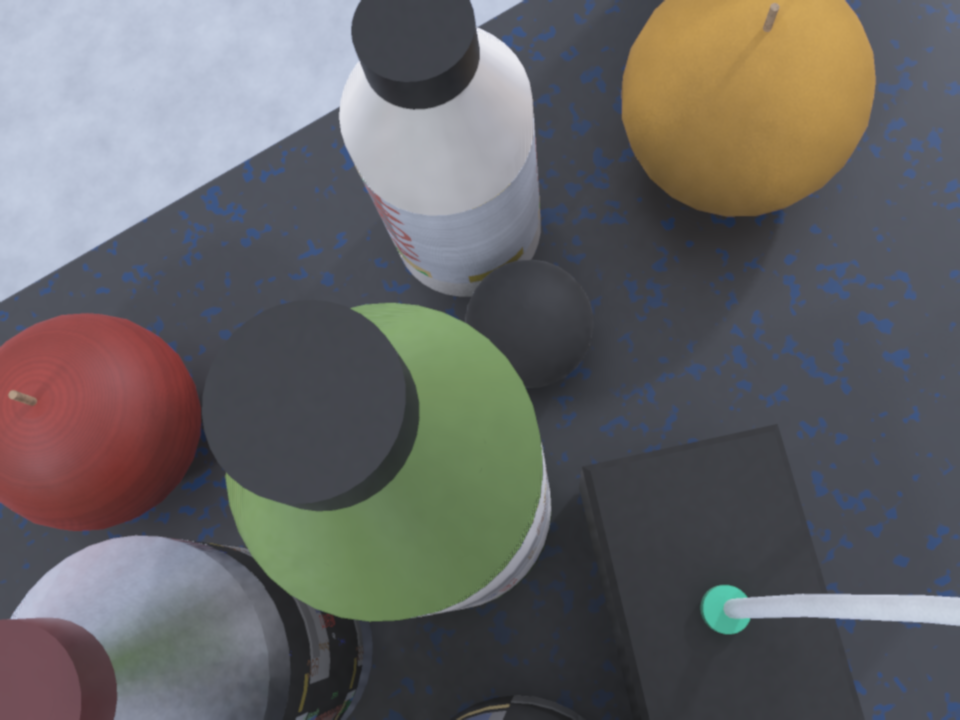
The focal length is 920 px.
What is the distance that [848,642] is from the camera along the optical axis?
0.29 metres

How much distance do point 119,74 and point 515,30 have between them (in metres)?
1.07

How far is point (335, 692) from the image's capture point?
262mm

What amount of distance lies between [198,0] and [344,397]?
4.297 feet

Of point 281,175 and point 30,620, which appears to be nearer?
point 30,620

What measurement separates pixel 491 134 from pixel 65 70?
1.23 m

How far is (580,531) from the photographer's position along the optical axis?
311 mm

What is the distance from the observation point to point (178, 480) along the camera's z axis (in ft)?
0.99

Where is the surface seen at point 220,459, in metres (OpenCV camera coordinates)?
(-0.037, 0.014, 0.132)

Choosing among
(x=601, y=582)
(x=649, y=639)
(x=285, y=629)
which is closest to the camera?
(x=285, y=629)

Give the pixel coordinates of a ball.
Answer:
[534, 319]

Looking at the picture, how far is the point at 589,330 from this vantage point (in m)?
0.30

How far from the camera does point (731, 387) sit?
31.8 centimetres

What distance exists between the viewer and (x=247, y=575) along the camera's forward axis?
0.715 ft

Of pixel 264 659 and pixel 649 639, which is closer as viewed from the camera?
pixel 264 659

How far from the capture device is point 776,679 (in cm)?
23.9

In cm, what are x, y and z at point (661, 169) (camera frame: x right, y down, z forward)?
(5.8, -6.1, 29.7)

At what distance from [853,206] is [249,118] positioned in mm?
1037
